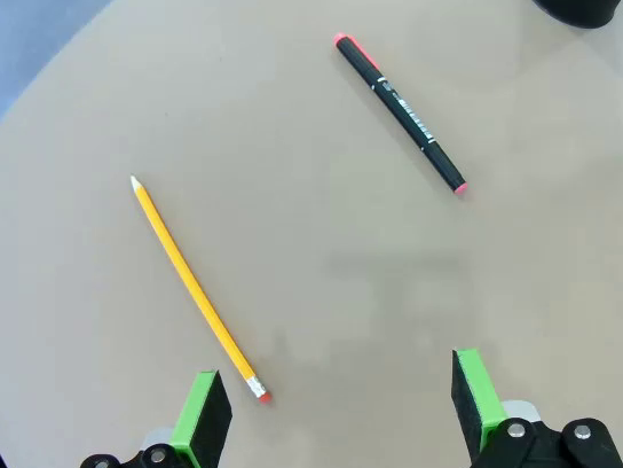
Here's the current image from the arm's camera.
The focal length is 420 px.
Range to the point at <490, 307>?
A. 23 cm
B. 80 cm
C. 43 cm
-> A
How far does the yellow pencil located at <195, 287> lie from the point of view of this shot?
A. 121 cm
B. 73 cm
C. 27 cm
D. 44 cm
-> C
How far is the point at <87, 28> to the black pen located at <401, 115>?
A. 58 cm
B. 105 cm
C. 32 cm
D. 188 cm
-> C
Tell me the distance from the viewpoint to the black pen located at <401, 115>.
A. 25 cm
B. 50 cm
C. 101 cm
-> A
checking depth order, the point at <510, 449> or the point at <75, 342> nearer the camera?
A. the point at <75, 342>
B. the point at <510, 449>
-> B
